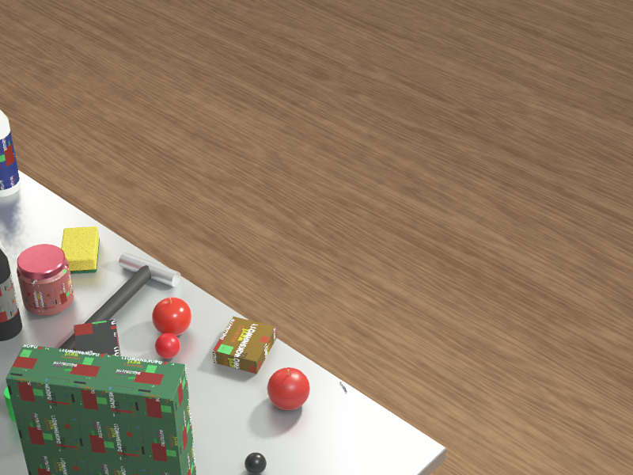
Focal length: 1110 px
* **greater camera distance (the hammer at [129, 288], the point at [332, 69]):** The point at [332, 69].
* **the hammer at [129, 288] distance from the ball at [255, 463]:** 0.44m.
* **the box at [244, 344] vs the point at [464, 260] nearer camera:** The box at [244, 344].
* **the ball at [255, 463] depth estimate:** 1.56m.
